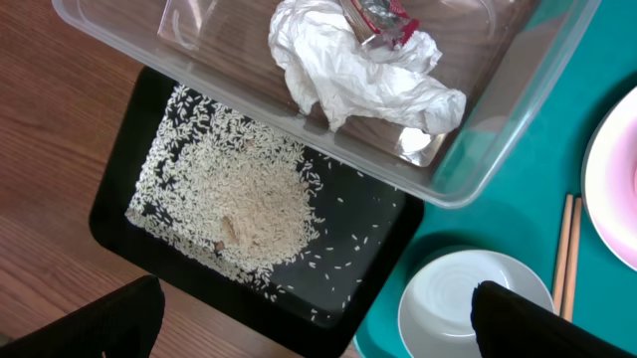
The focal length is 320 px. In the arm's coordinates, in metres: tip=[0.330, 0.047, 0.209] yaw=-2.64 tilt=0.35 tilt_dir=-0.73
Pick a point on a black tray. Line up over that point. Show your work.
Black tray: pixel (383, 207)
Spot straight below the gripper: (347, 188)
Gap right in the image ≈ 0.035 m
Gap up in the image ≈ -0.017 m
Image right, in the arm's axes = (cos(yaw), sin(yaw)) = (cos(-2.64), sin(-2.64)) = (-0.877, -0.481)
Image up, in the arm's axes = (-sin(yaw), cos(yaw)) = (0.481, -0.877)
Move = gap right · image right + gap up · image up = 0.035 · (-0.877, -0.481) + (-0.017) · (0.481, -0.877) = (-0.039, -0.002) m
Goal = tip + move = (0.330, 0.047) + (-0.039, -0.002) = (0.291, 0.045) m
Distance to move = √((-0.039)² + (-0.002)²) = 0.039 m
Already lined up (within 0.02 m)? 0.039 ≥ 0.02, so no
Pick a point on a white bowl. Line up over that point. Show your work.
White bowl: pixel (434, 309)
Spot straight below the gripper: (347, 188)
Gap right in the image ≈ 0.084 m
Gap up in the image ≈ -0.111 m
Image right, in the arm's axes = (cos(yaw), sin(yaw)) = (cos(-2.64), sin(-2.64)) = (-0.877, -0.481)
Image up, in the arm's axes = (-sin(yaw), cos(yaw)) = (0.481, -0.877)
Move = gap right · image right + gap up · image up = 0.084 · (-0.877, -0.481) + (-0.111) · (0.481, -0.877) = (-0.127, 0.057) m
Goal = tip + move = (0.330, 0.047) + (-0.127, 0.057) = (0.203, 0.104) m
Distance to move = √((-0.127)² + 0.057²) = 0.139 m
Already lined up (within 0.02 m)? 0.139 ≥ 0.02, so no
